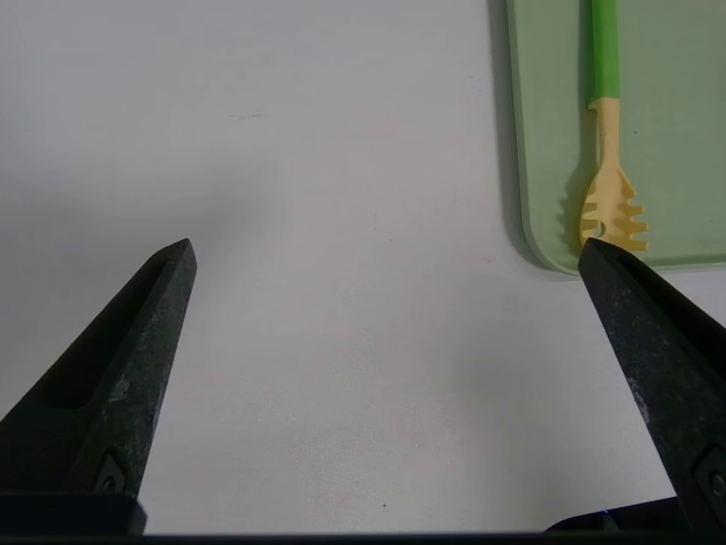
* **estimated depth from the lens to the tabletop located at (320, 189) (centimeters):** 26
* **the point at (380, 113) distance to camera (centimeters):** 27
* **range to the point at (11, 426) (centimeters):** 7
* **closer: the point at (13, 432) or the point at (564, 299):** point at (13, 432)
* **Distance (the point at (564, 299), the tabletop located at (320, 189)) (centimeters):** 16
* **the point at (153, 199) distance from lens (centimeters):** 24
